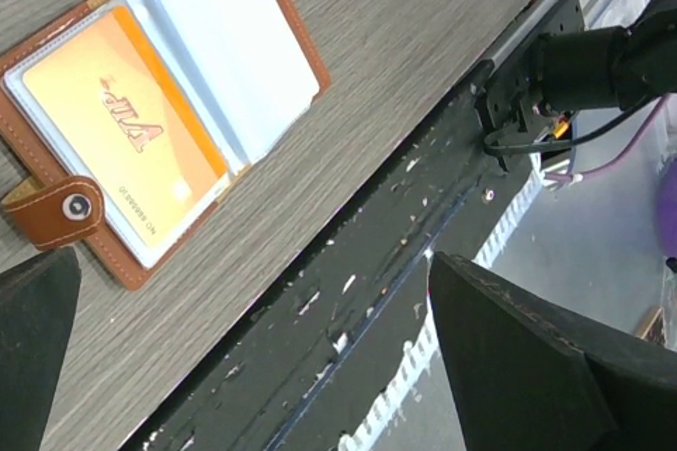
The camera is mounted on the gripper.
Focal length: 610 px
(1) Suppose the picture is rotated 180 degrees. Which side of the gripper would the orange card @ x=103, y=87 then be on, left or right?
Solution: right
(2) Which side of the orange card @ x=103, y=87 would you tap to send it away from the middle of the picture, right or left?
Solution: right
